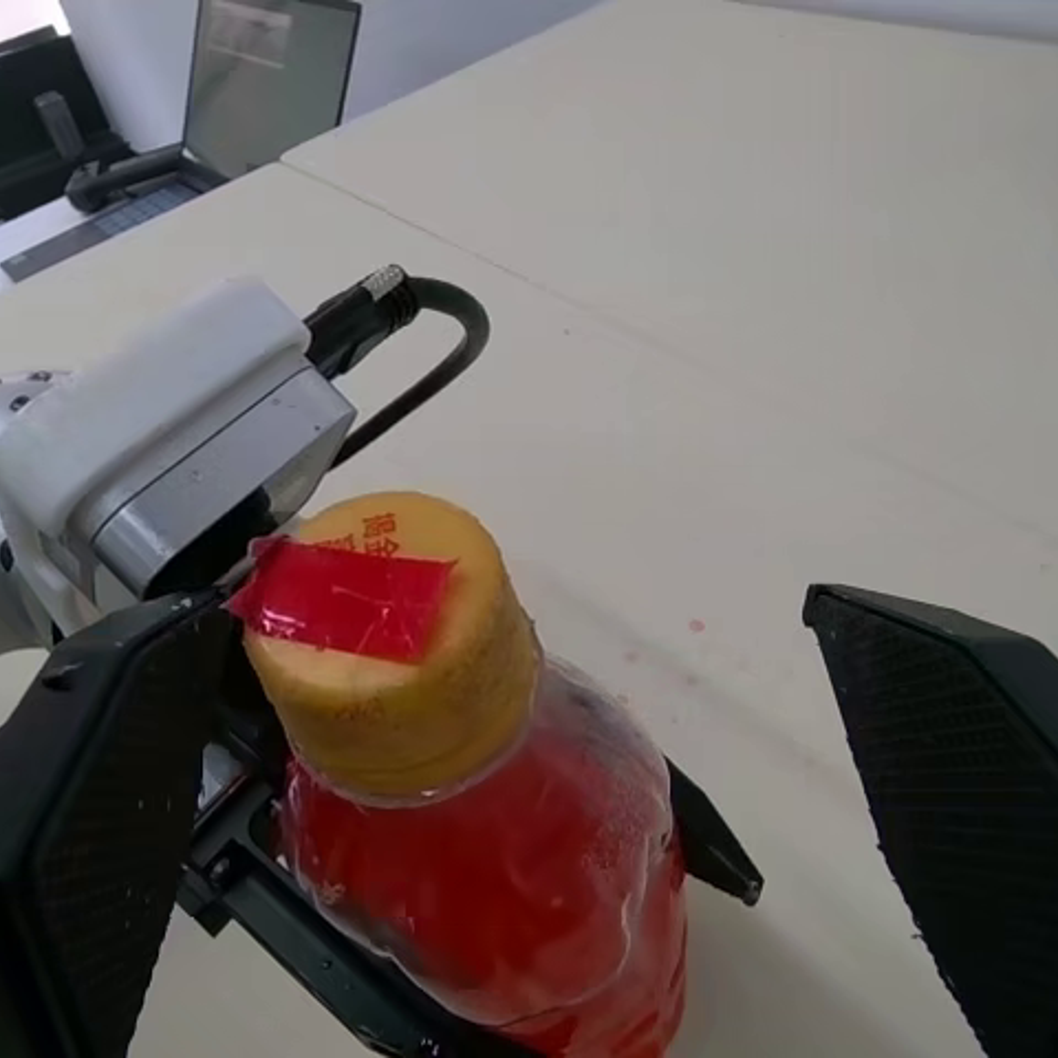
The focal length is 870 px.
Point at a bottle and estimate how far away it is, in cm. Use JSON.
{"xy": [477, 825], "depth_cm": 10.9}
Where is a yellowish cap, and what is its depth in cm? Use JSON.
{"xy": [393, 728], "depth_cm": 9.1}
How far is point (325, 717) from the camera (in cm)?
9.2
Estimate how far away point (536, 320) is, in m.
0.444
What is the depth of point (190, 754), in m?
0.089
